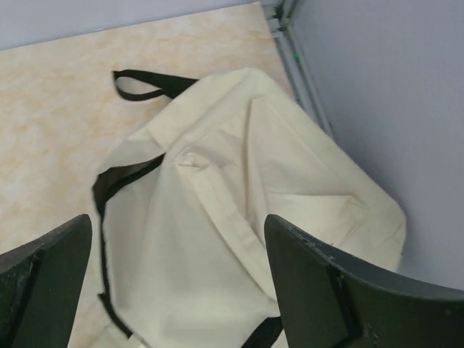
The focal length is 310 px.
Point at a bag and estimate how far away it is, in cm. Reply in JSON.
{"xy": [230, 161], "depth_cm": 48.6}
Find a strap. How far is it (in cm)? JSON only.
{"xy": [172, 85], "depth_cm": 51.6}
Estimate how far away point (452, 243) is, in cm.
35.6
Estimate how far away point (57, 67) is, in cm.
53.6
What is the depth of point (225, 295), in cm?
43.8
